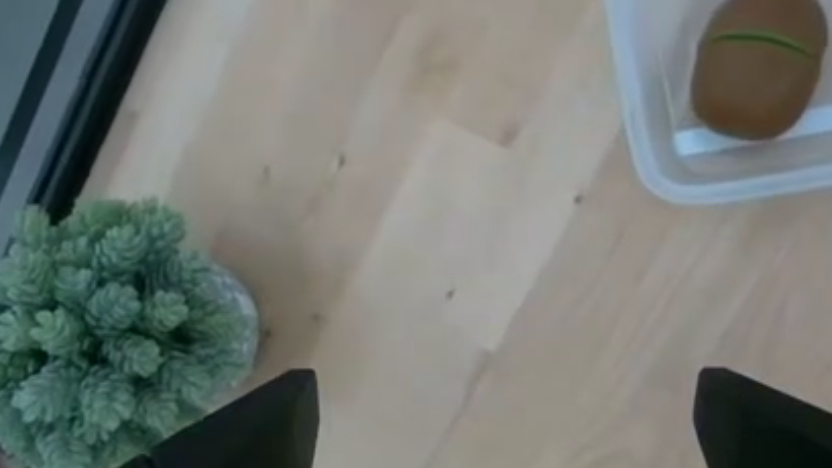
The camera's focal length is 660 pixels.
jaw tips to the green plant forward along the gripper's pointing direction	17 cm
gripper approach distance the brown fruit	19 cm
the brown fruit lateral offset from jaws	12 cm right
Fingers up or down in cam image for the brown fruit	up
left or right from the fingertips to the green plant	left
